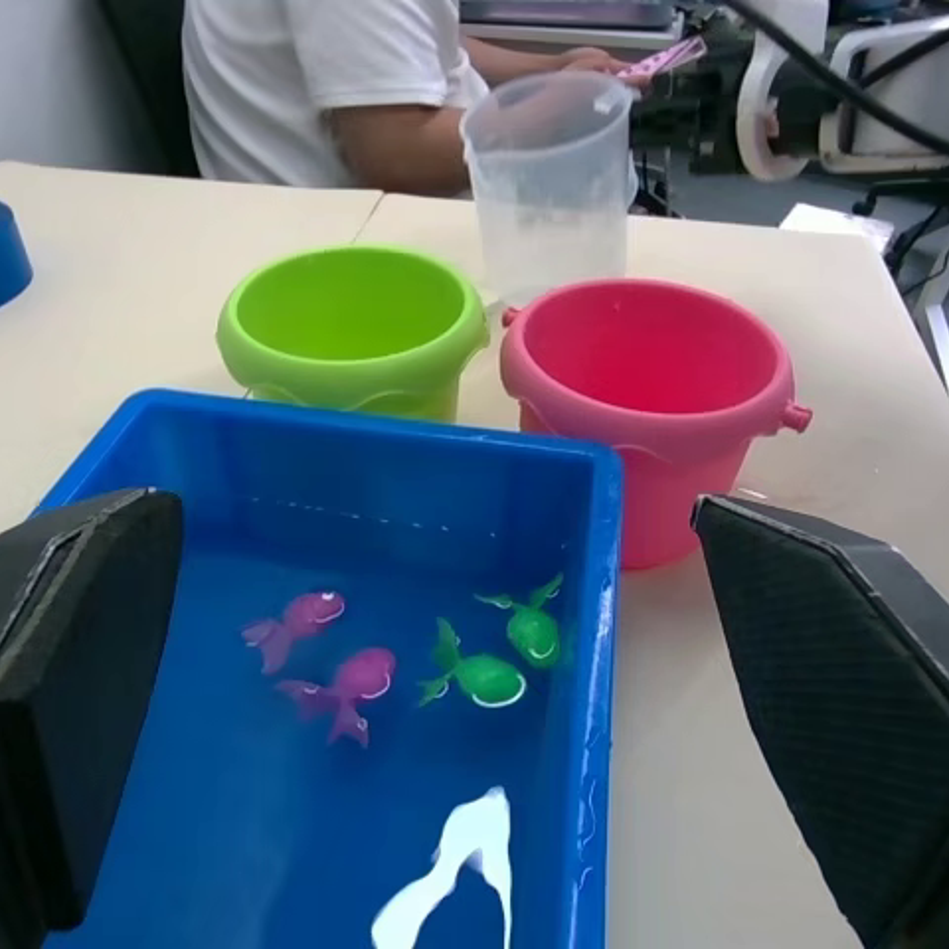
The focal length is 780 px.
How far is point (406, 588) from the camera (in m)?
0.32
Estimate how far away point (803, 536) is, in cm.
7.8
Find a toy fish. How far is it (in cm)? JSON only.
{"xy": [364, 675], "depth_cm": 29.2}
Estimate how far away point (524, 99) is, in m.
0.42
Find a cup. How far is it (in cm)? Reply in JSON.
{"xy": [548, 174], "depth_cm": 41.3}
